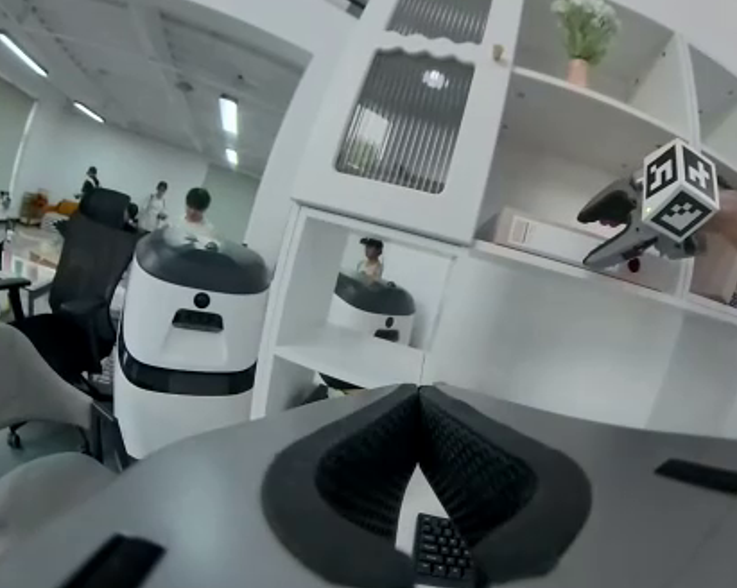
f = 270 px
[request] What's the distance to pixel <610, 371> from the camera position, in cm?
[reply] 65.3cm
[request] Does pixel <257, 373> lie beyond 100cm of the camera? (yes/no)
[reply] no
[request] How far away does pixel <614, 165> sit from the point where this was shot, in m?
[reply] 0.438m
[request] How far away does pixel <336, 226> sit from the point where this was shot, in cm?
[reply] 55.6cm
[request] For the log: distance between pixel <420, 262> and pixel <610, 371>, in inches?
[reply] 44.0in
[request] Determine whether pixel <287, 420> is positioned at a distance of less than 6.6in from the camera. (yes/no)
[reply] yes
